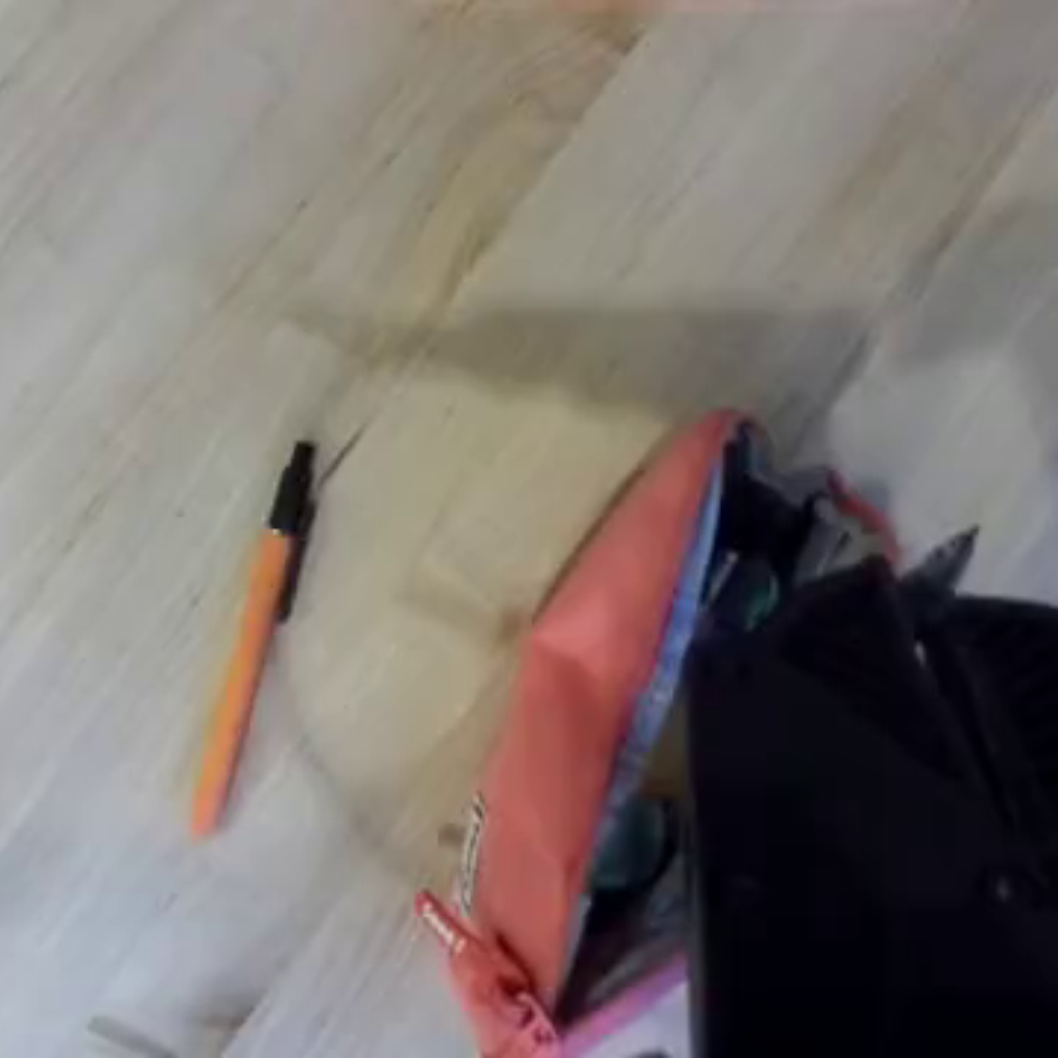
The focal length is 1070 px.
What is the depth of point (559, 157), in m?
0.392
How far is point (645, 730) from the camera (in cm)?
32.3
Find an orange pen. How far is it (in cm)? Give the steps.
Pixel: (251, 636)
Edge pixels: (202, 834), (309, 443)
Span in the image = √((309 − 202)² + (834 − 443)²) = 405 px
Real span ≈ 14.4 cm
Distance = focal length × real span / span in the image = 1070 × 14.4 / 405 = 38.0 cm
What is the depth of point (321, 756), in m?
0.388
